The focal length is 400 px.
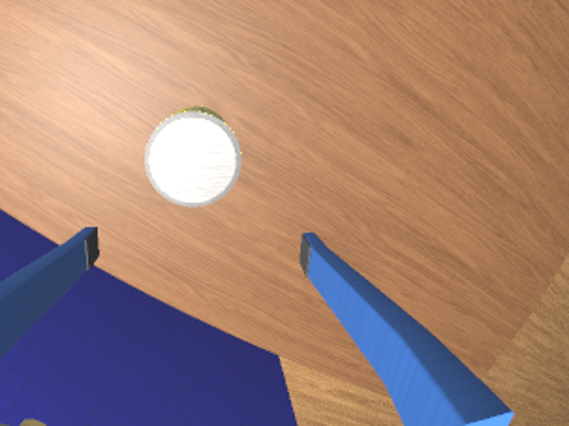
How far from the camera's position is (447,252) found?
46.9 centimetres

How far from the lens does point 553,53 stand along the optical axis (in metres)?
0.43

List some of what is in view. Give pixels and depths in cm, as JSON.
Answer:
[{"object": "can", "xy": [192, 158], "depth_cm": 25.9}]

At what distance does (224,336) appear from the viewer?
111.3 centimetres

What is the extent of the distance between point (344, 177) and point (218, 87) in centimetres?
15.7

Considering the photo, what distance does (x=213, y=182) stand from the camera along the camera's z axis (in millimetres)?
266

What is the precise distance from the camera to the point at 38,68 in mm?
321

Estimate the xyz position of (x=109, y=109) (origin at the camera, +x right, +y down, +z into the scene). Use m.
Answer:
(-0.165, -0.098, 0.348)

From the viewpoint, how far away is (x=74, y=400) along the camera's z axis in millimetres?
578

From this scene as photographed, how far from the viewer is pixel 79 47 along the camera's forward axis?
12.77 inches

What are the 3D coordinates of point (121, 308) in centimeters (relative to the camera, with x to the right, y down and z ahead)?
(-39.6, 24.5, 91.9)

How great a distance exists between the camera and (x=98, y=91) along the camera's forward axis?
34.1 centimetres
